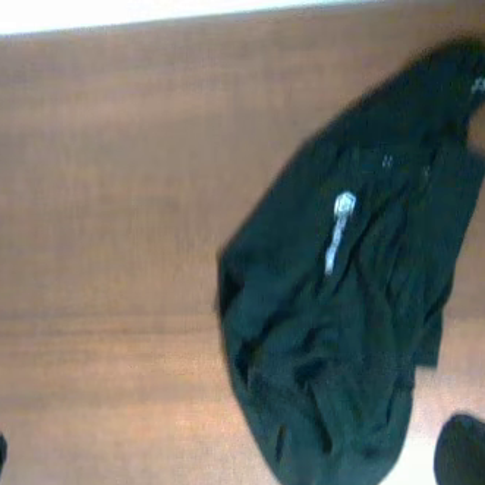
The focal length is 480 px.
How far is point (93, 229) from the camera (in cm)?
54.3
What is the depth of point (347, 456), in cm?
46.0
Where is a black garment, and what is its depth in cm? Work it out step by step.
Pixel: (336, 265)
Opposite edges: (283, 482), (388, 82)
Size in the image = √((388 - 283)² + (482 - 82)²) = 414 px
Physical size ≈ 46.7 cm
Depth = focal length · physical size / size in the image = 480 · 46.7 / 414 = 54.1 cm
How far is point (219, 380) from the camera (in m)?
0.496
